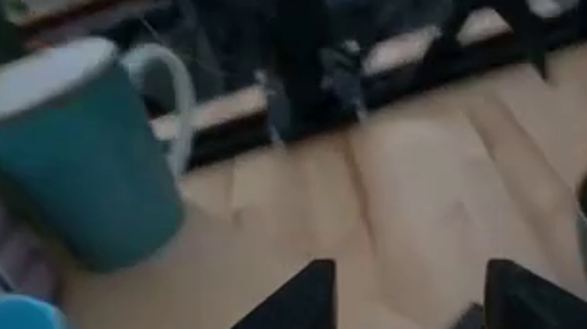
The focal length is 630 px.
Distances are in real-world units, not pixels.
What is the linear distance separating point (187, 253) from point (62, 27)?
300.2 cm

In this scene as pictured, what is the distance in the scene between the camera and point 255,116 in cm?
82.3

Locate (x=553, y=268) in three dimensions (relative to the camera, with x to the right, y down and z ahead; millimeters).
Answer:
(201, 80, 461)

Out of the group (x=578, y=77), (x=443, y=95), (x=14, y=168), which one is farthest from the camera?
(x=443, y=95)

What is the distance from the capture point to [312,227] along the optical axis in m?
0.61

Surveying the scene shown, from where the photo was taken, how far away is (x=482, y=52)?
761 millimetres

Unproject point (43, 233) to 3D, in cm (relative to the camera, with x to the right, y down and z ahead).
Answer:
(-15.1, 4.3, 39.7)

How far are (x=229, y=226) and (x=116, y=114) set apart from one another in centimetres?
9.4

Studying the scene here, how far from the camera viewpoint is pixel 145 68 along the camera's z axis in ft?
1.36

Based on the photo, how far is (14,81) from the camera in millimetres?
373

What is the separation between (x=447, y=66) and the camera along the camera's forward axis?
0.76 metres

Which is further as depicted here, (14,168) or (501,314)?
(14,168)

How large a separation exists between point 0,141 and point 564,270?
1.269 ft

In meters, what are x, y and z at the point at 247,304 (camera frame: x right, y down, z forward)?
(-0.023, 0.073, 0.326)

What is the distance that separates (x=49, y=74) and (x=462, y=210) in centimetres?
35.8

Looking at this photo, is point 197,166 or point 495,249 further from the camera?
point 197,166

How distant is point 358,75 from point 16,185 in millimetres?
502

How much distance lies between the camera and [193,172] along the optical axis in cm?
78.8

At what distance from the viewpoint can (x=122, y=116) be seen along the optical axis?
36.7 centimetres

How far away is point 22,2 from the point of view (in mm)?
3003

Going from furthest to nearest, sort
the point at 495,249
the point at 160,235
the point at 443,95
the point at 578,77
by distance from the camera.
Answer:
the point at 443,95 > the point at 578,77 > the point at 495,249 > the point at 160,235

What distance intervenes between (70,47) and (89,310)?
15.7 cm

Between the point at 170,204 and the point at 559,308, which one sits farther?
the point at 170,204
